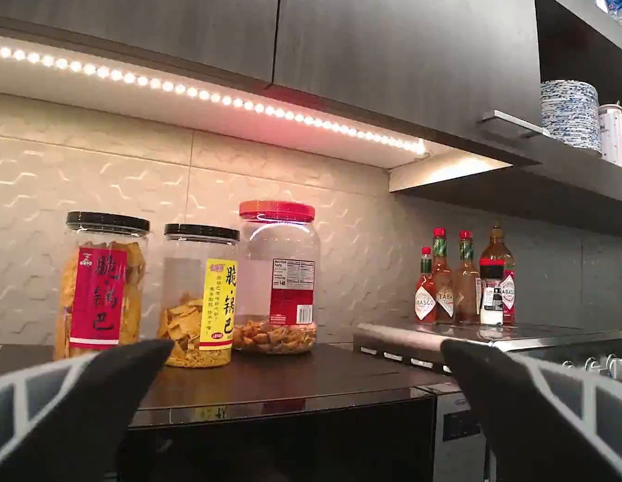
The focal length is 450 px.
Does the camera see the point at column 447, row 63 from a shorter distance than the point at column 494, row 283? Return JSON.
Answer:
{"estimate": true}
Next, the distance between the point at column 262, row 466 and the point at column 56, row 245. Answer in meters. Return JSON.
Answer:
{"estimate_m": 0.47}
camera distance: the point at column 575, row 74 less than the point at column 101, row 110? Return JSON.
Answer:
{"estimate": false}
Determine the distance from the point at column 447, row 63 to the point at column 494, row 283. Answer in meters. Return JSON.
Answer:
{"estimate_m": 0.40}
What's the depth to the point at column 262, row 466? Answer in meters. Return JSON.
Answer:
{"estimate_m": 0.36}
